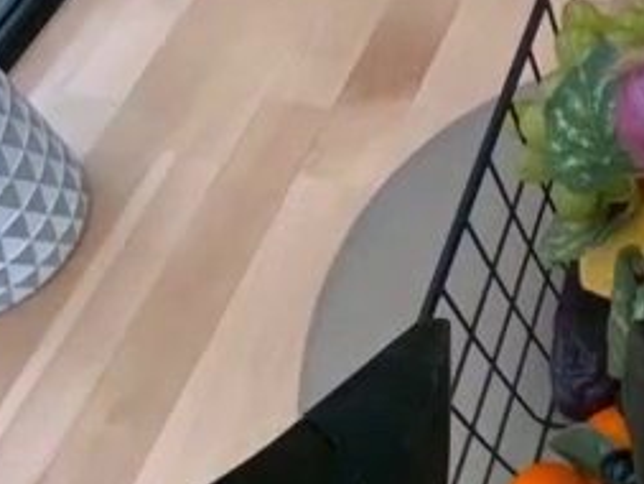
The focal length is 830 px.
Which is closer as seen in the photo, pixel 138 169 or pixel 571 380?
pixel 571 380

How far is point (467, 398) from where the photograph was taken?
0.411m

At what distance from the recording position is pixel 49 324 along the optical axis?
1.643 ft

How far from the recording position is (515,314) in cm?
42.3

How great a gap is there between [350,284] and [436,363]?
1.208ft

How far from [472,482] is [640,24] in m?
0.225

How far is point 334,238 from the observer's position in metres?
0.478

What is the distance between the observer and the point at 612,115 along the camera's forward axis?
28.2cm

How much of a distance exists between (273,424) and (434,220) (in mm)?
140

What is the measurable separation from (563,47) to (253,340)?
233mm

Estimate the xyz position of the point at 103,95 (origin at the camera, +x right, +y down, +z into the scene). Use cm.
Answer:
(-14.5, -9.9, 58.6)

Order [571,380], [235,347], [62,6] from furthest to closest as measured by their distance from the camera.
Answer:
[62,6], [235,347], [571,380]

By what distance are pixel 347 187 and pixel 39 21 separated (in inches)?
11.50

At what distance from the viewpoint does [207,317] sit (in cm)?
47.6

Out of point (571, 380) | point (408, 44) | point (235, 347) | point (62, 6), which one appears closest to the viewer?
point (571, 380)

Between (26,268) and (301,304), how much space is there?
0.158m

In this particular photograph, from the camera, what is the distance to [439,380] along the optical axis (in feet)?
0.294

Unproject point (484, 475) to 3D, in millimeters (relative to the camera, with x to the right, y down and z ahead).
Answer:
(77, 110, 383)

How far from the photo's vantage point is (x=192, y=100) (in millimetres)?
562

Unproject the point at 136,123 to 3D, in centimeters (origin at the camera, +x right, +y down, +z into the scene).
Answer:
(-11.9, -7.8, 56.6)

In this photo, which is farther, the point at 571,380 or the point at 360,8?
the point at 360,8

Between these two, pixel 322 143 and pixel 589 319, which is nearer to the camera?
pixel 589 319

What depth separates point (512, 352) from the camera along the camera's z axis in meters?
0.414
